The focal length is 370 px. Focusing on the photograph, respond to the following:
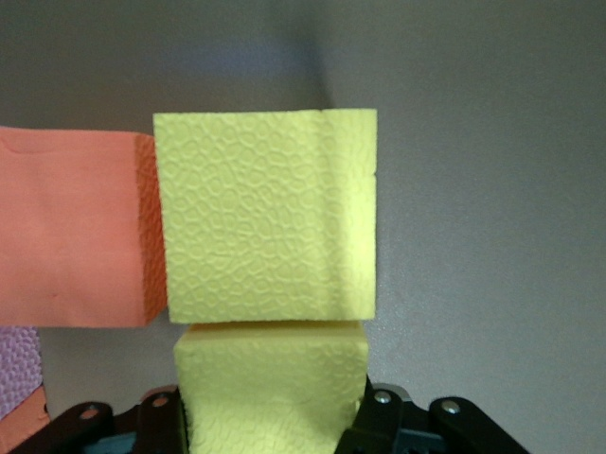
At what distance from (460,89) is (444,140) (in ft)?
0.074

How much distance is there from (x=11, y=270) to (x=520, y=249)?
0.648 ft

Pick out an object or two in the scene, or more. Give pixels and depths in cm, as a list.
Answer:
- orange block (71, 228): 10.4 cm
- yellow block (270, 383): 11.0 cm

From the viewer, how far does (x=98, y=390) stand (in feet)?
0.583

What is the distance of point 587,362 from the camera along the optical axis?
180 millimetres

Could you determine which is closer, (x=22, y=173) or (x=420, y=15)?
(x=22, y=173)

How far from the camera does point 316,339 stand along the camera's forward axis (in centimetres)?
10.8

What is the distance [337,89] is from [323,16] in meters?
0.030

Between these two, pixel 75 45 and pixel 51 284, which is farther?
pixel 75 45

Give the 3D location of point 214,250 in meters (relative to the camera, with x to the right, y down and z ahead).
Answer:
(-0.025, 0.006, 0.102)

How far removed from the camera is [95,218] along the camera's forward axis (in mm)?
104

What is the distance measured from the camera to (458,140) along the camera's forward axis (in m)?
0.162

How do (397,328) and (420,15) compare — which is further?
(397,328)

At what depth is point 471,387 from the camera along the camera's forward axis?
181 mm

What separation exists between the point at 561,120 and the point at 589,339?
107 millimetres

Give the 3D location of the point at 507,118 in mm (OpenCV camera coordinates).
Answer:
(90, -49, 161)

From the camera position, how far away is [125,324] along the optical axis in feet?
0.361

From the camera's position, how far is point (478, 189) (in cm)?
16.6
